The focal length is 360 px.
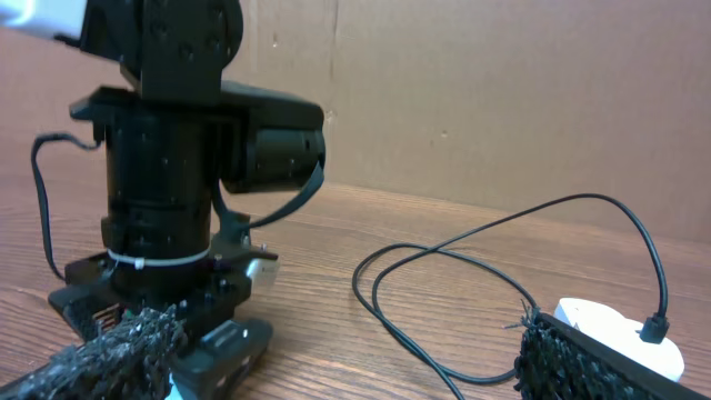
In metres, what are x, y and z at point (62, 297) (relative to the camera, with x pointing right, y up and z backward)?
(-0.170, -0.058, -0.209)

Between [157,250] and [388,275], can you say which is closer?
[157,250]

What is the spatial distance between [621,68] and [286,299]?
1.774ft

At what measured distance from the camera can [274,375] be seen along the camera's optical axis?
0.948 feet

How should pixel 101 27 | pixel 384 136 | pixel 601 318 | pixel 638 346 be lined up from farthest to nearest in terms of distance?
pixel 384 136
pixel 601 318
pixel 638 346
pixel 101 27

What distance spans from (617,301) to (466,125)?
30.7 cm

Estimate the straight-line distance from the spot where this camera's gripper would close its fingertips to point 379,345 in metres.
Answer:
0.252

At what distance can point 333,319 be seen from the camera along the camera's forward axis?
0.349 m

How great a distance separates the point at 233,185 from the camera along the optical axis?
0.226 meters

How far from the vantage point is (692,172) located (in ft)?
1.734

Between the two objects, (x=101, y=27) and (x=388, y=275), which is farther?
(x=388, y=275)

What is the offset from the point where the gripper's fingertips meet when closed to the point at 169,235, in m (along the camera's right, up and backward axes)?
(-0.102, 0.014, -0.105)

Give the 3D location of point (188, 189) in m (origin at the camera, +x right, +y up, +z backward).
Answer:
(-0.091, 0.005, -0.199)

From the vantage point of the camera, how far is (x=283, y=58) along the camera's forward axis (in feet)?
1.898

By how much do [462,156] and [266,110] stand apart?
43.2 cm

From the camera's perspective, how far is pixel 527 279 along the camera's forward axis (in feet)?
1.413

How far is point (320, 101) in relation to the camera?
0.593 metres

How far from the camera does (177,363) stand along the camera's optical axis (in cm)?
19.0

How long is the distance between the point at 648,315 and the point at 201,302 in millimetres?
455

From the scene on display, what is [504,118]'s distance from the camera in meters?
0.550

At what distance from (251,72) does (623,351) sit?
59.4 cm

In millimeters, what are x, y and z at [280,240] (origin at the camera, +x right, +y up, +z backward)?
(-92, -54, -464)

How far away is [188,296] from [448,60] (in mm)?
479

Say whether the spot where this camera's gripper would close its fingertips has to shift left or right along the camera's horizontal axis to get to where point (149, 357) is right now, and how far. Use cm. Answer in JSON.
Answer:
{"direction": "left", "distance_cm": 4.7}

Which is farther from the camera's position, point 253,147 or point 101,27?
point 253,147

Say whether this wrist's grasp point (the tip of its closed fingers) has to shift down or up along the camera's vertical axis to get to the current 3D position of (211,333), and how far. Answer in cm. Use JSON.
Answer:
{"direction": "down", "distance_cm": 4.6}

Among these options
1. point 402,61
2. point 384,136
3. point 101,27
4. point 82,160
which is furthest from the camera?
point 82,160
